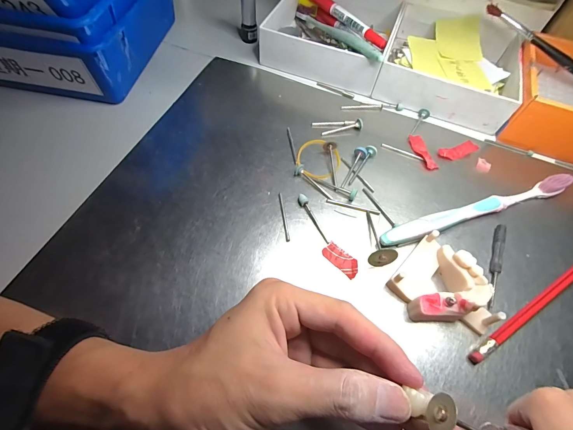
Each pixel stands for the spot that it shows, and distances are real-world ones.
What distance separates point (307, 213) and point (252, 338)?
0.124 m

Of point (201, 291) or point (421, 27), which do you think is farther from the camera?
point (421, 27)

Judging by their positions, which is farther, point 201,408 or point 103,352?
point 103,352

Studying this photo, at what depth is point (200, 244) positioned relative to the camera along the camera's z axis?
227 millimetres

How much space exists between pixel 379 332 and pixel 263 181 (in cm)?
15.7

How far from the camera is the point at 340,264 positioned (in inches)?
8.81

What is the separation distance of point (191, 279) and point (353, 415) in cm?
13.5

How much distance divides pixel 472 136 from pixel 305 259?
22.4cm

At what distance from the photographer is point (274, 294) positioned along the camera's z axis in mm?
151

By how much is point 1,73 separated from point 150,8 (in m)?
0.152

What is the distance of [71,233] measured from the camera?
234 mm

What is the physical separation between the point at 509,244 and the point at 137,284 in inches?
11.18

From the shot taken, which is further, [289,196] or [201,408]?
[289,196]

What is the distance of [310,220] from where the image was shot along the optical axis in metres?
0.241

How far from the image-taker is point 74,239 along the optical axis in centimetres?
23.0

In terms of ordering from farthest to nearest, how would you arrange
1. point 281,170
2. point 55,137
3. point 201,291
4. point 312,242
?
point 55,137, point 281,170, point 312,242, point 201,291

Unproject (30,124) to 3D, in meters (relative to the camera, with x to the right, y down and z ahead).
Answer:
(-0.312, -0.110, 0.370)

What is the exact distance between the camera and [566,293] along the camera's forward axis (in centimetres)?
22.3

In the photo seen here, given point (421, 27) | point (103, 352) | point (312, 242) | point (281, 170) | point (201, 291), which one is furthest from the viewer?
point (421, 27)

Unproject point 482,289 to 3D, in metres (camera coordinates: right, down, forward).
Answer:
(0.124, 0.047, 0.193)

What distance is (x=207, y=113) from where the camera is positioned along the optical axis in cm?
30.0

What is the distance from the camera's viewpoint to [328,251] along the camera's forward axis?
0.748 ft

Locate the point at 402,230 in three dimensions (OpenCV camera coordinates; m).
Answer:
(0.087, 0.012, 0.229)
